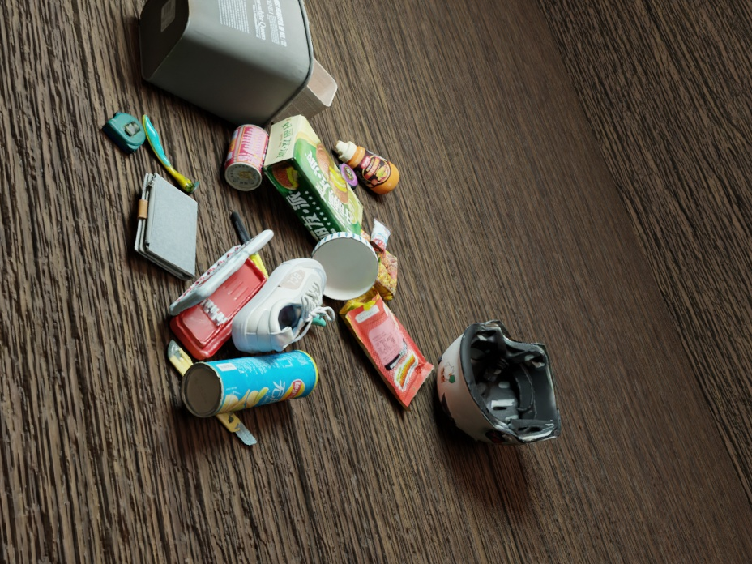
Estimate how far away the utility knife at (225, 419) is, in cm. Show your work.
Opposite edges: (168, 344), (251, 445)
Actual size across the line of sight ≈ 17.6 cm
Apparent size = √((251 − 168)² + (445 − 344)²) = 131 px
Focal length ≈ 740 px
Distance = focal length × actual size / apparent size = 740 × 17.6 / 131 = 99.4 cm
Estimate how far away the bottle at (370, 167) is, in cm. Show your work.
Opposite edges: (337, 141), (395, 187)
Actual size across the line of sight ≈ 14.8 cm
Apparent size = √((395 − 337)² + (187 − 141)²) = 74 px
Distance = focal length × actual size / apparent size = 740 × 14.8 / 74 = 148.0 cm
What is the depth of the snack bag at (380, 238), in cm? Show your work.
Opposite edges: (382, 223), (377, 251)
Actual size across the line of sight ≈ 5.2 cm
Apparent size = √((382 − 377)² + (251 − 223)²) = 28 px
Distance = focal length × actual size / apparent size = 740 × 5.2 / 28 = 137.4 cm
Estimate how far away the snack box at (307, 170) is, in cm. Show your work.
Opposite edges: (284, 118), (361, 234)
Actual size across the line of sight ≈ 23.8 cm
Apparent size = √((361 − 284)² + (234 − 118)²) = 139 px
Distance = focal length × actual size / apparent size = 740 × 23.8 / 139 = 126.7 cm
